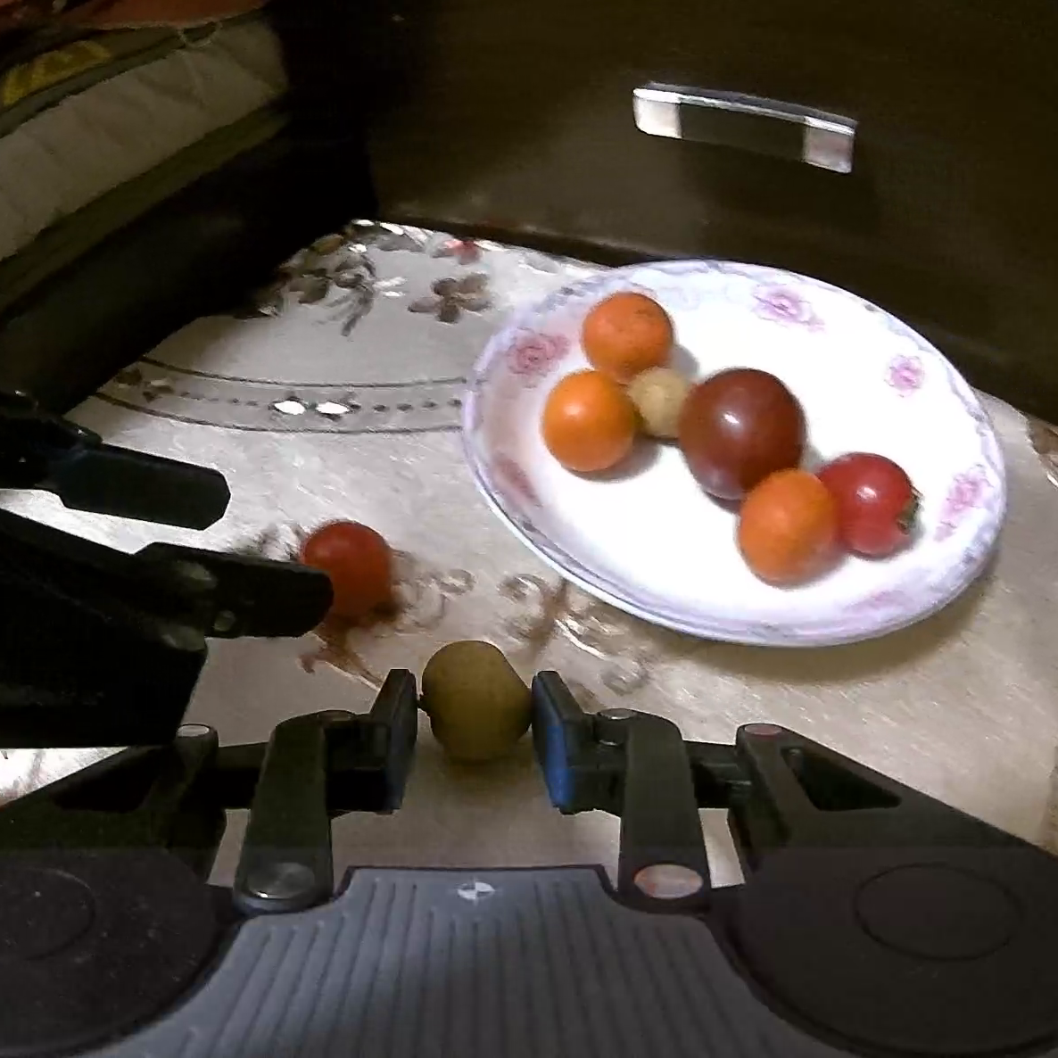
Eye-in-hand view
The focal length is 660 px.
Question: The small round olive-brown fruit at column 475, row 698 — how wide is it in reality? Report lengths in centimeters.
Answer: 2.1 cm

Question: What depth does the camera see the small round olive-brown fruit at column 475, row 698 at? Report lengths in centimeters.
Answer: 13.0 cm

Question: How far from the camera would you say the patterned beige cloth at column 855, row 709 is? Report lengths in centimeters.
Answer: 15.5 cm

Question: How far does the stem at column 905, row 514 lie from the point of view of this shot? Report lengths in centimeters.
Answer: 16.2 cm

